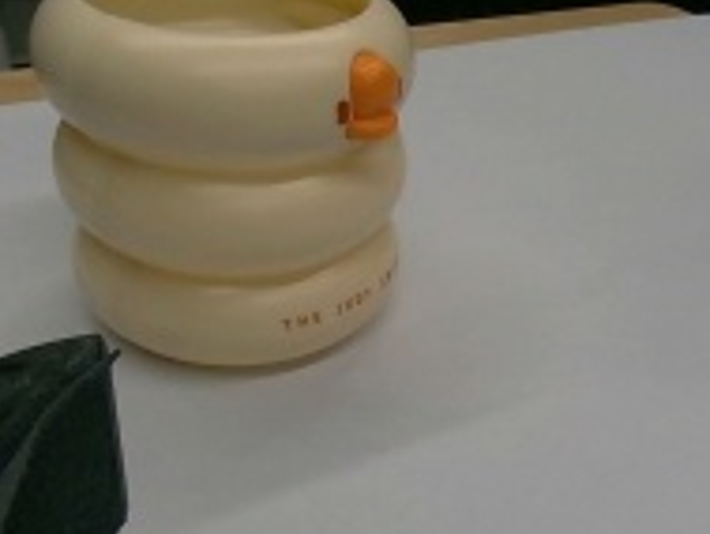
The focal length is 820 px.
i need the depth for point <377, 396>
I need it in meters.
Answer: ~0.243 m
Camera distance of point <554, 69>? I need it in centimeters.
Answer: ~49.7 cm
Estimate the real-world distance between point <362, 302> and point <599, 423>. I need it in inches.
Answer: ~3.2 in
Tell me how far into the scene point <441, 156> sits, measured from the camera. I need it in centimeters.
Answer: ~38.6 cm
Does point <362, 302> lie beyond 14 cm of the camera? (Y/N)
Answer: Y
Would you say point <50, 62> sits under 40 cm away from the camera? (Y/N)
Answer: Y
